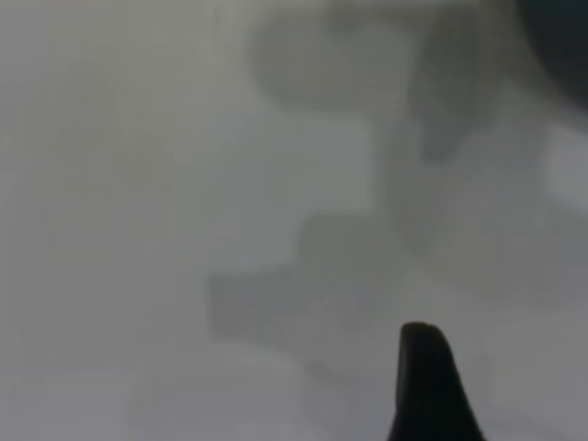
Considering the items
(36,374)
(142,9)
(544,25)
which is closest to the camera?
(544,25)

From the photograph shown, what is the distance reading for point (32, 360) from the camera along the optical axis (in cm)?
23.7

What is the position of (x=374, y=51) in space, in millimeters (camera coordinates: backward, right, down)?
(-186, 24, -51)

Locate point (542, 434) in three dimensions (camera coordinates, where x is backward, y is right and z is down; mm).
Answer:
(-204, 83, 72)

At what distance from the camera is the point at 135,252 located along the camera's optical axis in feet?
0.715

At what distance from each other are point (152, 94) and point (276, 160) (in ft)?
0.154

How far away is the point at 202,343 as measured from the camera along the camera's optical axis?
217mm

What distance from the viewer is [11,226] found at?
8.85 inches

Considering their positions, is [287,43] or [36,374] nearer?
[287,43]

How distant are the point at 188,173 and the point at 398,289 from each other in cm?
8.0

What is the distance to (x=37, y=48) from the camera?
208 mm

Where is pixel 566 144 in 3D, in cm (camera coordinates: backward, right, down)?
(-18.3, 8.1, -2.3)

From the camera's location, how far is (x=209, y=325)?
0.215m

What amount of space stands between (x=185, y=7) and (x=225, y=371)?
0.404 ft

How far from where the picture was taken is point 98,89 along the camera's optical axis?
0.208m

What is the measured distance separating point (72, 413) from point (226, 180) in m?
0.113

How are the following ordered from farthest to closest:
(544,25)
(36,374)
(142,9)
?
(36,374) > (142,9) > (544,25)

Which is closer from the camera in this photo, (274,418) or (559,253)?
(559,253)

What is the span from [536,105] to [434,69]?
3.2 centimetres

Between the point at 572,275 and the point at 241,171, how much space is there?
0.359 ft

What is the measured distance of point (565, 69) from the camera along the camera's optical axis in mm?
179

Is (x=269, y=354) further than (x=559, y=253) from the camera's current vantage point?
Yes

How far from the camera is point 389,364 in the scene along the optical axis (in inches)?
8.17
